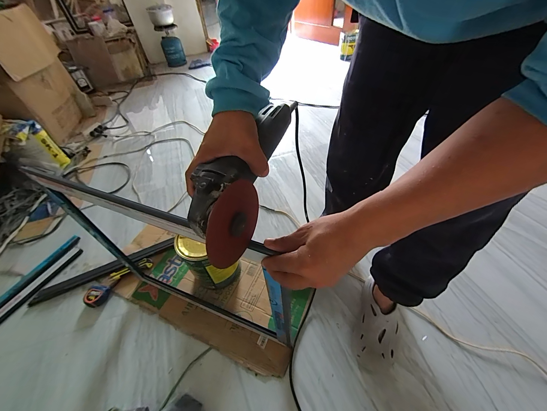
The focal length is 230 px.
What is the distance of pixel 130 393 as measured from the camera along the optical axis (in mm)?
630

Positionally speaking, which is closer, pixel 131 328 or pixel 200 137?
pixel 131 328

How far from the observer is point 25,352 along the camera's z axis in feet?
2.374

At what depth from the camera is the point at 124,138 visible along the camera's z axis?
1597mm

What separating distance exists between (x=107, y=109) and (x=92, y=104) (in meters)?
0.102

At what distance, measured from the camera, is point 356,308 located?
0.727 m

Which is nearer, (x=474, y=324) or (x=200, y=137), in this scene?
(x=474, y=324)

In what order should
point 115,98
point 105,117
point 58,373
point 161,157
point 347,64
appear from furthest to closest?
point 347,64 > point 115,98 > point 105,117 > point 161,157 > point 58,373

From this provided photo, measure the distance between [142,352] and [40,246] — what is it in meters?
0.718

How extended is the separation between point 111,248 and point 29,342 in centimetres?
45.5

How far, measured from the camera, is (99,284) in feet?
2.726

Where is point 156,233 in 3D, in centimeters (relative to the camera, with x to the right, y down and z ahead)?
(-49.2, 11.9, 98.4)

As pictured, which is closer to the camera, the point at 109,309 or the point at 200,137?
the point at 109,309

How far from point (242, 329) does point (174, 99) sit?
201.3cm

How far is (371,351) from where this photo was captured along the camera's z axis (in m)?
0.614

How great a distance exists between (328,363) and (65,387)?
73.6 cm

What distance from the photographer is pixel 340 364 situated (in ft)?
2.107

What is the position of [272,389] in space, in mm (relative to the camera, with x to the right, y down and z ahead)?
(-1, 482, 611)

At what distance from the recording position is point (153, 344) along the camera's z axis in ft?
2.322

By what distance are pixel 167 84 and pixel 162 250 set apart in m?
2.038

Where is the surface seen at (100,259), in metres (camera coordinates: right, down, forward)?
(-0.678, 0.213, 0.918)

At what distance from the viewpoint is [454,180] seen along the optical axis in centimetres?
20.8

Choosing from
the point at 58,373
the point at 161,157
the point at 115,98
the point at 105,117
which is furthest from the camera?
the point at 115,98
